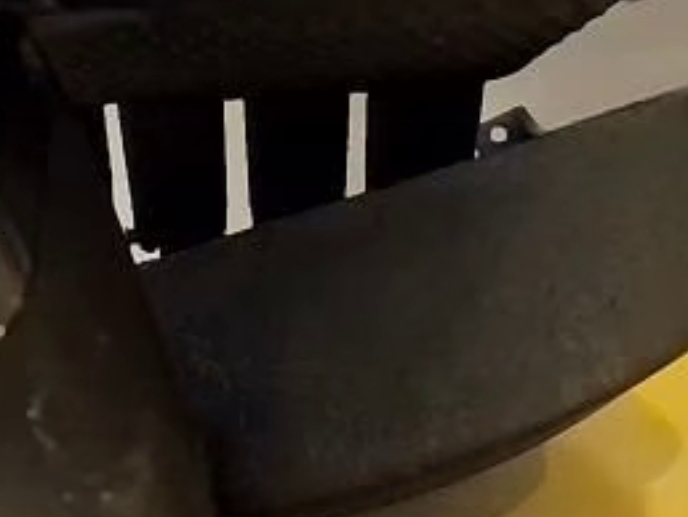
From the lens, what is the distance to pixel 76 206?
5.7cm

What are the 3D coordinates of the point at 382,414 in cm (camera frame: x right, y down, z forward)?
(0.4, 1.6, 8.5)

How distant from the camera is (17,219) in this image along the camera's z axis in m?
0.051

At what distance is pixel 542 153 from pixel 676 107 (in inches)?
0.69

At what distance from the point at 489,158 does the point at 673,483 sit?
0.098 meters

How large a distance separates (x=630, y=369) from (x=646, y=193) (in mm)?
19

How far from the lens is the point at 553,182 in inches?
3.57

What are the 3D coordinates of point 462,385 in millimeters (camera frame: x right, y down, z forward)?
(12, 13, 86)

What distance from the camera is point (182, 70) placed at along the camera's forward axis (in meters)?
0.069

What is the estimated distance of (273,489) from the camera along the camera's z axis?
0.276 feet

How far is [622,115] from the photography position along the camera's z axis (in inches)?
3.74

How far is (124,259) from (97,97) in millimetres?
17

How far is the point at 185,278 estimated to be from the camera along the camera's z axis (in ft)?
0.276

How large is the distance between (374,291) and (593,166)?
0.027m

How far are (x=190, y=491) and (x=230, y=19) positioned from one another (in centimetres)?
3.7

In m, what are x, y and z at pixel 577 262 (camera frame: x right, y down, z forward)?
(0.024, 0.001, 0.091)

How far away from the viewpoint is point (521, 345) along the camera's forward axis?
88 mm

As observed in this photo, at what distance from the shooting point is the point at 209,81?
7.3 centimetres
